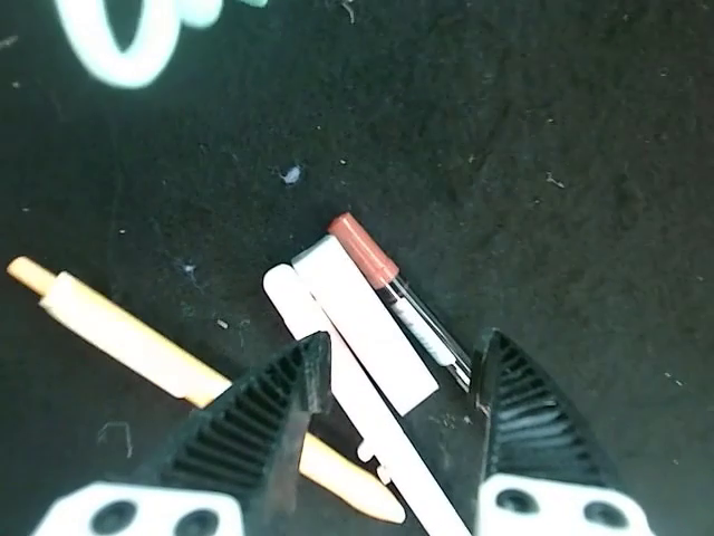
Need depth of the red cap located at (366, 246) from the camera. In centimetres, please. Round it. 17 cm
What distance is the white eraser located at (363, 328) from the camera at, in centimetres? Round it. 17 cm
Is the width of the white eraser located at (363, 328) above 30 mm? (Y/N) N
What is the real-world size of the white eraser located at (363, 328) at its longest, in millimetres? 66 mm
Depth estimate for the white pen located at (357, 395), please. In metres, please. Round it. 0.17 m
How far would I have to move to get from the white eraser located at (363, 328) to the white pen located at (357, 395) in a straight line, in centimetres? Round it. 2 cm
